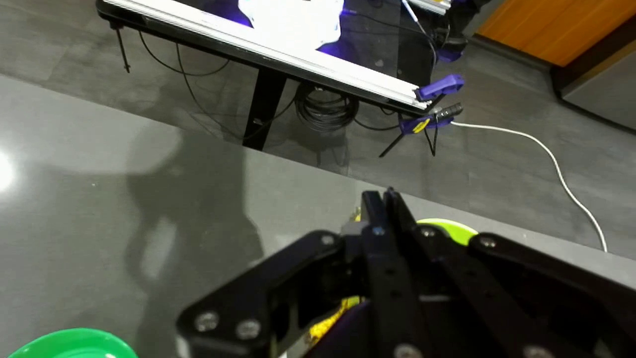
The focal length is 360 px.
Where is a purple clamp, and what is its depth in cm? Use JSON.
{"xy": [447, 86], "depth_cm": 61.5}
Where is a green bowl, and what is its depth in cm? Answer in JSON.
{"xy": [76, 342], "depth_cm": 30.5}
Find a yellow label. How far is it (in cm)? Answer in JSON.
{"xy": [420, 126], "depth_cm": 75.7}
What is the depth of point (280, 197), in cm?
43.8
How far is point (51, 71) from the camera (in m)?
1.346
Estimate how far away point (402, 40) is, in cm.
71.8
